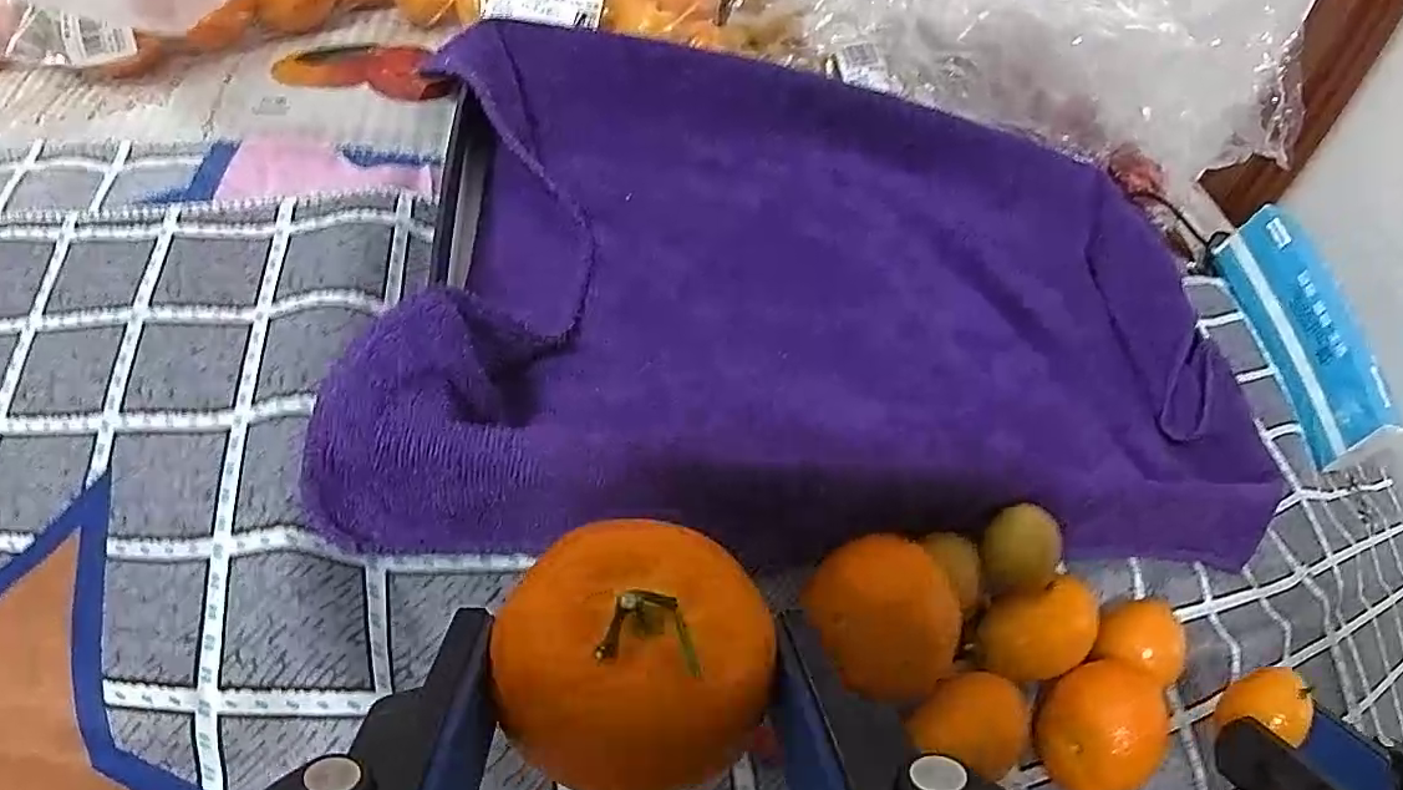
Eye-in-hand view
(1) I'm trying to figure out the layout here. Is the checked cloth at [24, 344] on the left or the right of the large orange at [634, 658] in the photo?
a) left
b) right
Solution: a
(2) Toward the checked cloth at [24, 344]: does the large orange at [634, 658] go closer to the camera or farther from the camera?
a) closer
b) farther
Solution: b
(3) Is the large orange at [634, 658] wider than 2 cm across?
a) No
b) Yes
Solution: b
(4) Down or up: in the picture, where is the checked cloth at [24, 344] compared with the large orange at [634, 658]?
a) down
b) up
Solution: b
